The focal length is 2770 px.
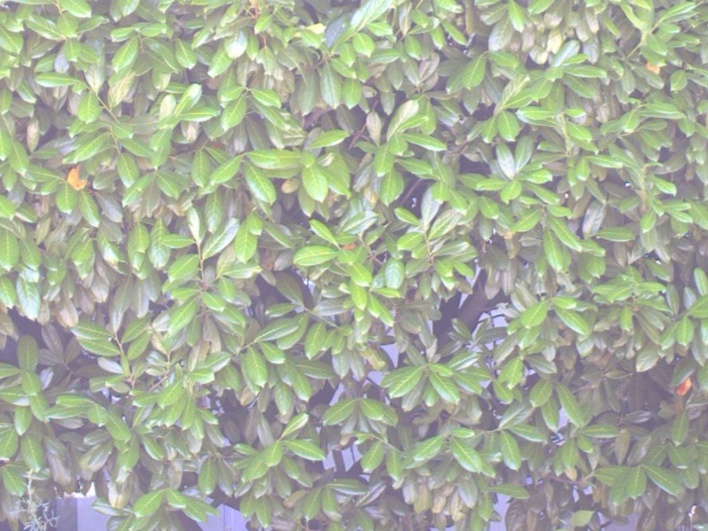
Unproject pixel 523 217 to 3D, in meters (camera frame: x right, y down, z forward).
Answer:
(0.41, -0.12, 6.77)

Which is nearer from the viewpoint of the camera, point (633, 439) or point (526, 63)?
point (526, 63)

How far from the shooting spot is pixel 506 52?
22.2 ft

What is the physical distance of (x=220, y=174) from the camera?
21.6 feet

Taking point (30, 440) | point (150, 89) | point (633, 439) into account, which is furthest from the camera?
point (633, 439)

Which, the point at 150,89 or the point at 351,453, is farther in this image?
the point at 351,453

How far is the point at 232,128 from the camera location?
6.45 metres

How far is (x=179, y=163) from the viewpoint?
6.58 meters

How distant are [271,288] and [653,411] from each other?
138 cm

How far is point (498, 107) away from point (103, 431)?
124 cm

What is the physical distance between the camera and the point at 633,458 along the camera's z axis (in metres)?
7.25

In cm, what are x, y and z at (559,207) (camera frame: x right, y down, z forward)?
(50, -14, 668)

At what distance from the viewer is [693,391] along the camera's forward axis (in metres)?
7.51

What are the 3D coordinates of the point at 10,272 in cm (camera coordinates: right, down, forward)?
(-82, 2, 668)

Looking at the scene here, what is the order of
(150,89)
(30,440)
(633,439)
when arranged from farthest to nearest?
1. (633,439)
2. (30,440)
3. (150,89)

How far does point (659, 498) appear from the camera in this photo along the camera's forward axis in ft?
23.5

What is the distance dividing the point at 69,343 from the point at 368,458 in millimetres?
814

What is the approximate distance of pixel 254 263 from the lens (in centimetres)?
661

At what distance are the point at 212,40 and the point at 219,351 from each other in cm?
75

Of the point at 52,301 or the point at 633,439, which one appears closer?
the point at 52,301

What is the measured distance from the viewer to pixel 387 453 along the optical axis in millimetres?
6933

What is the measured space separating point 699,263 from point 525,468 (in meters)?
0.69

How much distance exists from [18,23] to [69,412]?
1003 millimetres
